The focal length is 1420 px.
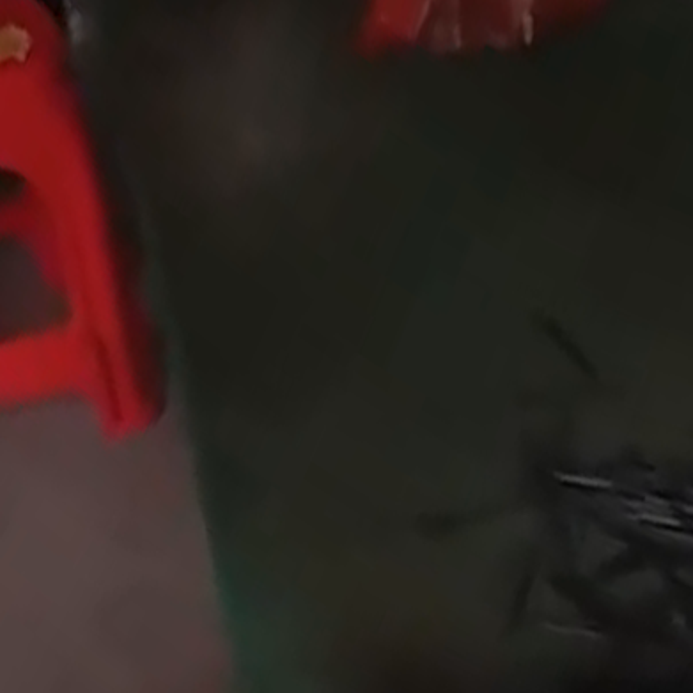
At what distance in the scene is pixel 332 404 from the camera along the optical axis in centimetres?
122.6

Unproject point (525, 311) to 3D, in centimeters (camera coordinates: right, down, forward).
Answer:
(12.0, -2.3, 96.3)

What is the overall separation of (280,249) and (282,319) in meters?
0.06

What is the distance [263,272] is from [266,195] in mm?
68

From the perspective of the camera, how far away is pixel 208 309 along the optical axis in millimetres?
1360

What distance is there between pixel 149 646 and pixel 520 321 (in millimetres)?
634

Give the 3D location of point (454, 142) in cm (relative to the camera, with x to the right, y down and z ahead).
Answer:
(7.5, -14.1, 101.0)

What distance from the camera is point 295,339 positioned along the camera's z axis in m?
1.26

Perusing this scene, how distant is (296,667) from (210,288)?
2.549ft

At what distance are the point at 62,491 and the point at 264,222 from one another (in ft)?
1.72

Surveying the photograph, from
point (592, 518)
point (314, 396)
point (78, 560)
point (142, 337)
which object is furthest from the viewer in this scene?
point (142, 337)

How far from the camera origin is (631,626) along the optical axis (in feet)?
2.12

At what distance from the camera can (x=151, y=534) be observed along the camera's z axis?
1629 millimetres

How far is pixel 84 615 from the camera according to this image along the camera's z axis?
4.870 ft

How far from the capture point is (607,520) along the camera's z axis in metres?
0.70

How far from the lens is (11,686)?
4.586ft

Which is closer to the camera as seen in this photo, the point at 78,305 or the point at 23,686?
the point at 23,686

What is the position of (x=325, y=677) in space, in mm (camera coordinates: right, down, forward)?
(-9, 143, 602)

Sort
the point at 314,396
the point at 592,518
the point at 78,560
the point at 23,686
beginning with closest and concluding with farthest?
the point at 592,518, the point at 314,396, the point at 23,686, the point at 78,560

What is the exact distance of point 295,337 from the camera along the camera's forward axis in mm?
1262

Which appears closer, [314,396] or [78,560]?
[314,396]

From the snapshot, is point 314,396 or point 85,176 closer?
point 314,396

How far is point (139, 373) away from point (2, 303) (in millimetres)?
185
